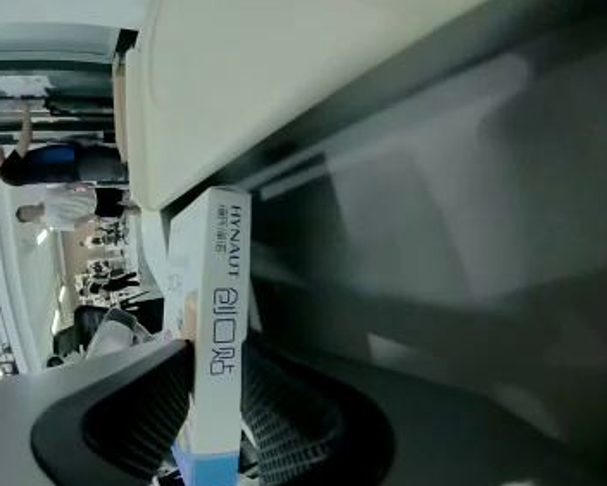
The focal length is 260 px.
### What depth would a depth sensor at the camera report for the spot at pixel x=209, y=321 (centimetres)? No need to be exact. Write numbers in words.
ten centimetres

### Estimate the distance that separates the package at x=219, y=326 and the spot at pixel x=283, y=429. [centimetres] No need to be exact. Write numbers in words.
five centimetres

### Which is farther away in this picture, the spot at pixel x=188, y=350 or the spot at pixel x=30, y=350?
the spot at pixel x=30, y=350

